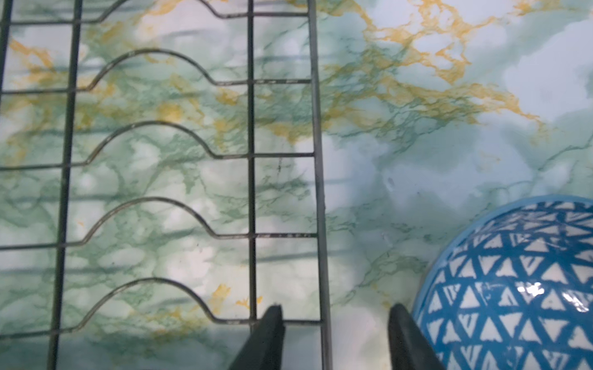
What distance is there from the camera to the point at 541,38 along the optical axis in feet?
0.497

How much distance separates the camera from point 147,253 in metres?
0.159

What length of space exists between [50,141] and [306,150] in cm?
13.9

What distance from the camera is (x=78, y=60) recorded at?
16.8cm

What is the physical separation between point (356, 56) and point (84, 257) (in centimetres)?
17.9

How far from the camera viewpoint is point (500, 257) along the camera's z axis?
14.1 centimetres

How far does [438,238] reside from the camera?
0.487ft

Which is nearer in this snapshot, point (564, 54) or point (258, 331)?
point (258, 331)

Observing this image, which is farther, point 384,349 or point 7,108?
point 7,108

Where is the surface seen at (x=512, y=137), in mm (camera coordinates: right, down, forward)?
(126, -26, 148)

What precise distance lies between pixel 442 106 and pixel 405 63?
0.107 ft

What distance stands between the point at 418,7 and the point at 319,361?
198mm

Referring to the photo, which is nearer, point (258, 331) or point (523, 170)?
point (258, 331)

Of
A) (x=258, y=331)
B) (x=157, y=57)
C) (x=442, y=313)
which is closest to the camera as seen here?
(x=258, y=331)

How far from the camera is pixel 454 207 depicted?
149mm

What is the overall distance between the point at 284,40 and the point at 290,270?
0.391 feet

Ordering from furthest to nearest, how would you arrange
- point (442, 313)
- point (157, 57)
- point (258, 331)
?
point (157, 57)
point (442, 313)
point (258, 331)

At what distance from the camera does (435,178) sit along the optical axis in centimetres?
15.1

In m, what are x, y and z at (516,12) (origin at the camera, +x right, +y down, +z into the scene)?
(0.139, -0.102, 0.154)

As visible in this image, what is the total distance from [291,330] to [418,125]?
12.5 cm

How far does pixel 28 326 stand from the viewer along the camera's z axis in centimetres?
16.2

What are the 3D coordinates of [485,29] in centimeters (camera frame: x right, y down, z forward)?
(11.8, -9.0, 15.5)

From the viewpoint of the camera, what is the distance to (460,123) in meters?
0.152
